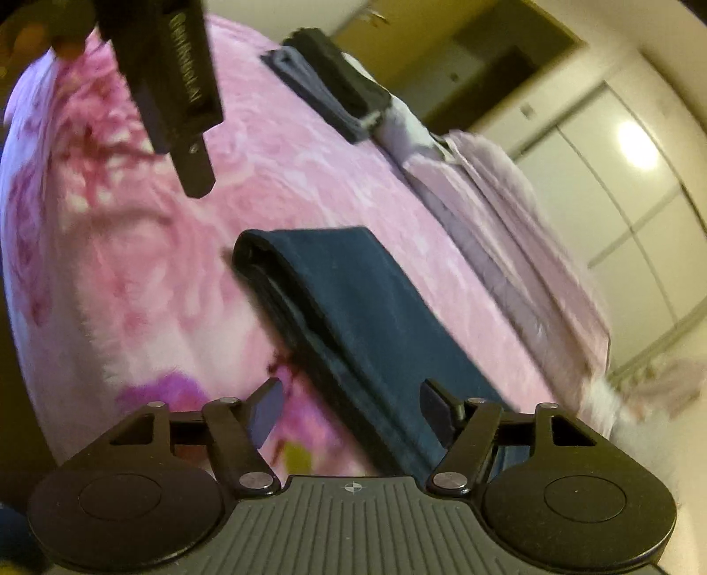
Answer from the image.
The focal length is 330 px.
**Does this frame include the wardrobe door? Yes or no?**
Yes.

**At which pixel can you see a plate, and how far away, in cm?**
Plate not visible.

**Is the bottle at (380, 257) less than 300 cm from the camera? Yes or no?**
Bottle not found.

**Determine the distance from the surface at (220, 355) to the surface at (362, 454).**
9.6 cm.

